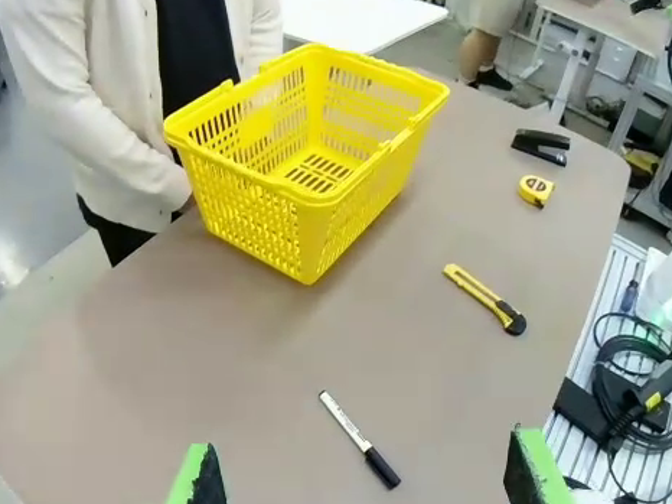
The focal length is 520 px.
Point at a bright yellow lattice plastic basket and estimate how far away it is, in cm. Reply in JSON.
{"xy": [296, 155], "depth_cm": 86.8}
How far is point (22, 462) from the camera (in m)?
0.491
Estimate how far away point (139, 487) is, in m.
0.497
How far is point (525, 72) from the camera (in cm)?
338.4
